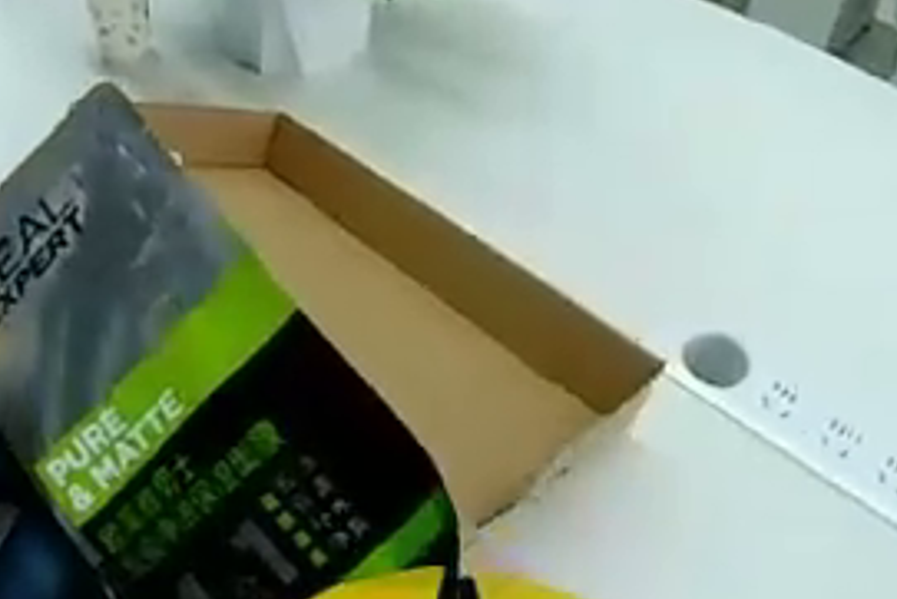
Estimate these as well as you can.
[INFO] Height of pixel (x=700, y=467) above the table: 0.0 centimetres
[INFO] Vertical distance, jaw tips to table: 16.4 centimetres
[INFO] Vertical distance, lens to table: 28.8 centimetres
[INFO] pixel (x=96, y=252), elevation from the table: 18.7 centimetres
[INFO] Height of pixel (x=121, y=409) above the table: 16.7 centimetres
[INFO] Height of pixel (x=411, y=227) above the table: 4.3 centimetres
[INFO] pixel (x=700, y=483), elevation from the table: 0.0 centimetres
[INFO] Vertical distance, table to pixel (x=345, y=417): 17.2 centimetres
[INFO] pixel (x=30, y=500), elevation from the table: 15.1 centimetres
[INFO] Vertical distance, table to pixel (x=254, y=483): 16.2 centimetres
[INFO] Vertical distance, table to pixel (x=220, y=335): 17.9 centimetres
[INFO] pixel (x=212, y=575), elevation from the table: 15.2 centimetres
